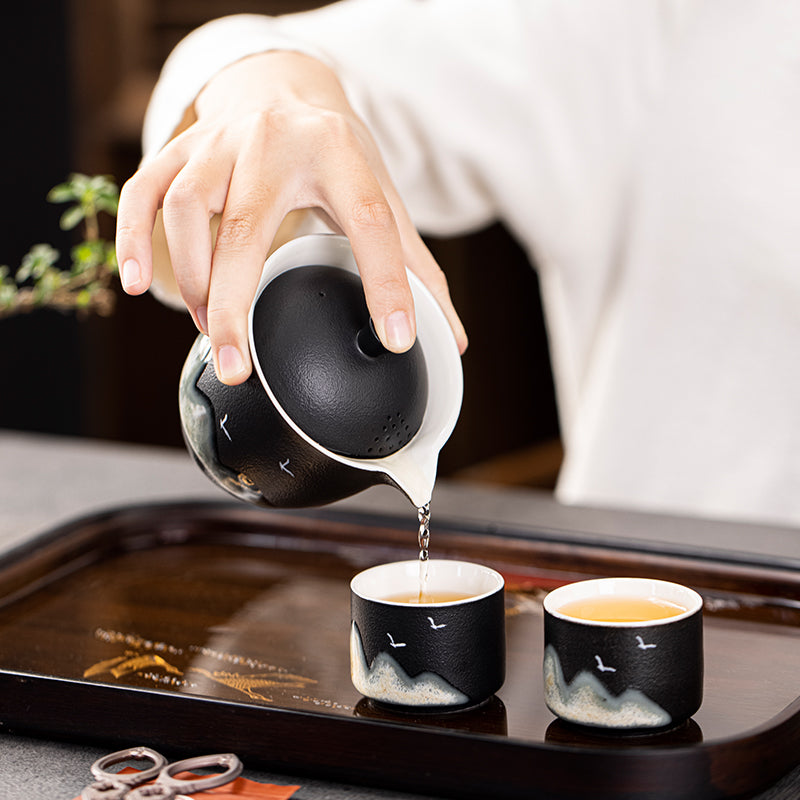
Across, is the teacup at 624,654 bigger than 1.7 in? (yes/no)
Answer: yes
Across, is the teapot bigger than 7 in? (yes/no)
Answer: no
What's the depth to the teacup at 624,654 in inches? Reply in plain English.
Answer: Roughly 23.0 in.
